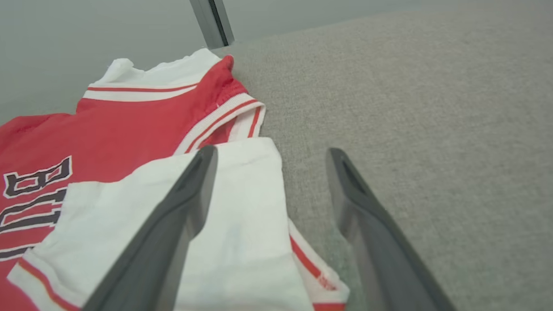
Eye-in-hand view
Query: closer to camera: pixel x=264, y=5 or pixel x=241, y=218?
Result: Pixel x=241, y=218.
Query: How far does pixel x=552, y=29 lie from the point of view of this shot?
Result: Approximately 22.7 cm.
Query: pixel x=437, y=218 further than 7 cm from cam
Return a boolean.
Result: True
Query: How far off is pixel x=501, y=140 from whoever took this picture?
Result: Approximately 15.5 cm.
Query: Report the depth value at pixel x=458, y=107.
Result: Approximately 17.7 cm.
Query: Work out how far pixel x=411, y=85 is from the camera's viewpoint.
Result: Approximately 20.1 cm.
